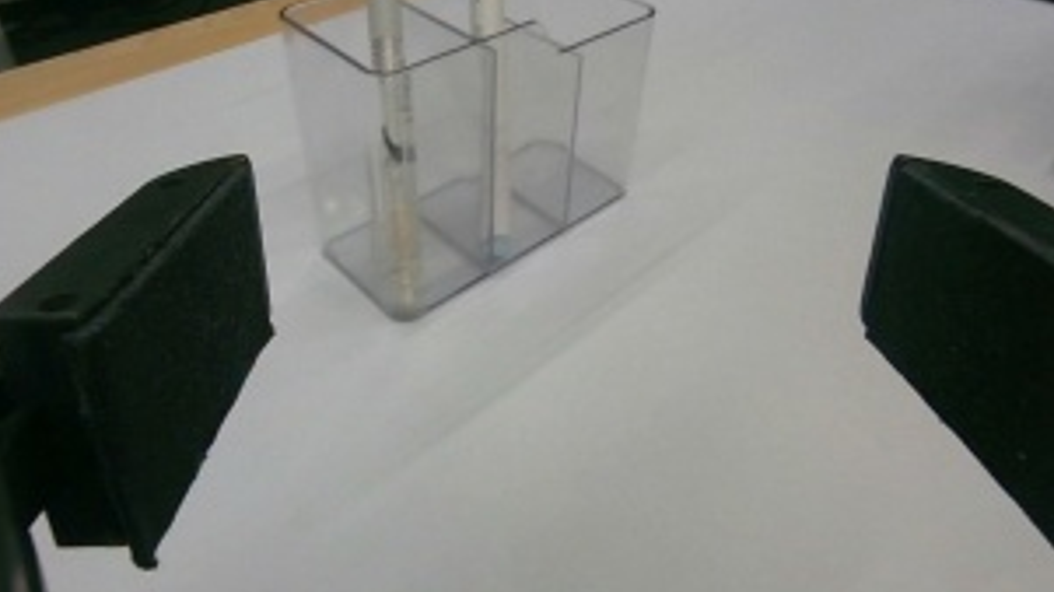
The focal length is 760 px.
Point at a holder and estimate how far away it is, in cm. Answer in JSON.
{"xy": [512, 103], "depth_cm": 25.7}
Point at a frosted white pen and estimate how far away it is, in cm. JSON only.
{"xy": [393, 159], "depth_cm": 23.6}
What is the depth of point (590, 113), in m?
0.29
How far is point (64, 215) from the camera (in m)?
0.33
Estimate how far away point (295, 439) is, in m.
0.24
